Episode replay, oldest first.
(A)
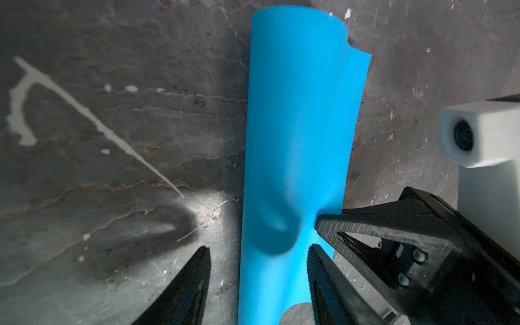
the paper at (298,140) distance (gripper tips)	6.1 cm
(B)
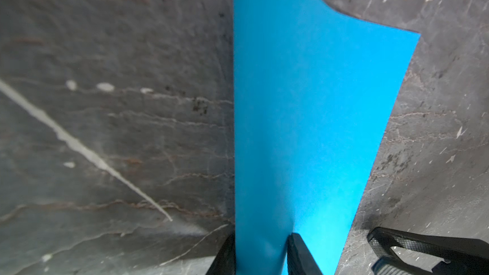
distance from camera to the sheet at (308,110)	7.8 cm
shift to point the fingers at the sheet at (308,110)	right by 2.0 cm, then up by 6.3 cm
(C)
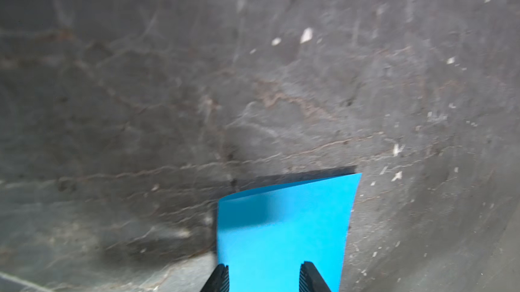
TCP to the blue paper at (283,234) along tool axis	3.0 cm
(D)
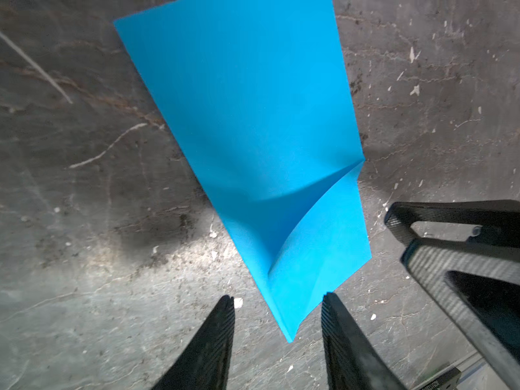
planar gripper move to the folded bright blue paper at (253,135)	left by 1.1 cm, then up by 5.8 cm
